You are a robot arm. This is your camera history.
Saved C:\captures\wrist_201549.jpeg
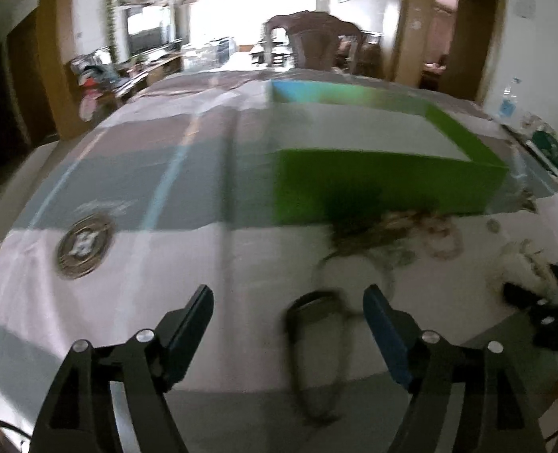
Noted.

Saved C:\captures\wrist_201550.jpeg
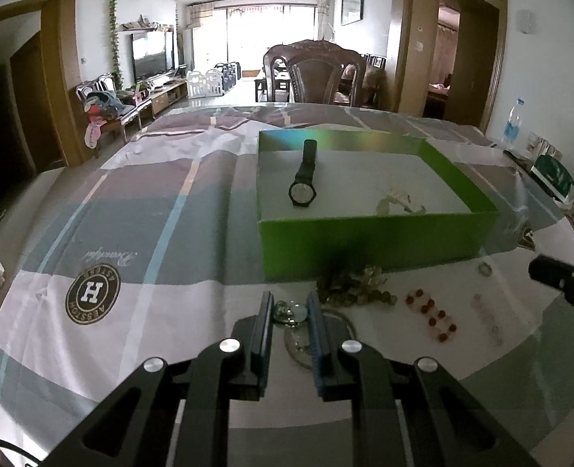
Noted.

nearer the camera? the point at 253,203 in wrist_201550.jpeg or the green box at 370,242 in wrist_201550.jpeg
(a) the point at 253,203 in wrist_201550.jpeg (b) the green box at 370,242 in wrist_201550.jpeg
b
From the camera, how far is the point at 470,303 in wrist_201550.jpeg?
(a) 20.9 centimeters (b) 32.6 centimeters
a
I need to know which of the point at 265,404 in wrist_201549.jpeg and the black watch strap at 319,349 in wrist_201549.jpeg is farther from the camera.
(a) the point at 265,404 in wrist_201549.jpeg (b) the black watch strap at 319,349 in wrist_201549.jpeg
b
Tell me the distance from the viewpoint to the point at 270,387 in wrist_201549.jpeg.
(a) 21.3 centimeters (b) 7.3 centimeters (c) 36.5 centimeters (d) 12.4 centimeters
d
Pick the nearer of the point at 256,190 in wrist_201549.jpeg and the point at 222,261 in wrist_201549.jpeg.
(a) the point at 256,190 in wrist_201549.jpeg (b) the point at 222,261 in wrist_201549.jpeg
b
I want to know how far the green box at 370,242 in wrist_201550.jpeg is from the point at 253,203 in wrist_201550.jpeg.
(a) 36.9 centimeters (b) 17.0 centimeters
b
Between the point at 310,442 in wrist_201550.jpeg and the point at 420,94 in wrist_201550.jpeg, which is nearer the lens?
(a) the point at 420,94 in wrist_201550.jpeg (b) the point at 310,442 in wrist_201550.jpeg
b
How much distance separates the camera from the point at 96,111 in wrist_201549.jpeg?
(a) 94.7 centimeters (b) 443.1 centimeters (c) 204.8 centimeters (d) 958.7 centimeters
c
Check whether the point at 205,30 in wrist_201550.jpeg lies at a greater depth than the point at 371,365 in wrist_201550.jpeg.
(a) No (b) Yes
b
